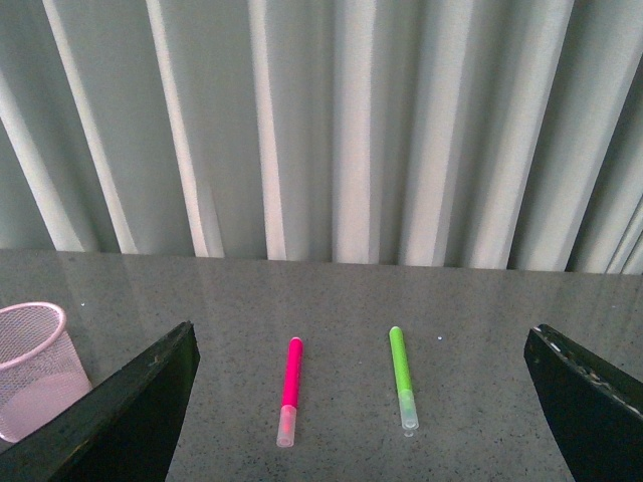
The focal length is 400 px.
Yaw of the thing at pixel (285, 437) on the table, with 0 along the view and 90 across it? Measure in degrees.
2

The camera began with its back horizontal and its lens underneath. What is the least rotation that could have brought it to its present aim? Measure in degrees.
62

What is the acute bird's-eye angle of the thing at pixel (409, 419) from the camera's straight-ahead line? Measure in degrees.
2

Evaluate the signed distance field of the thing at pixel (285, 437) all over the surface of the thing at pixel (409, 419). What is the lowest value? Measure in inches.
3.9

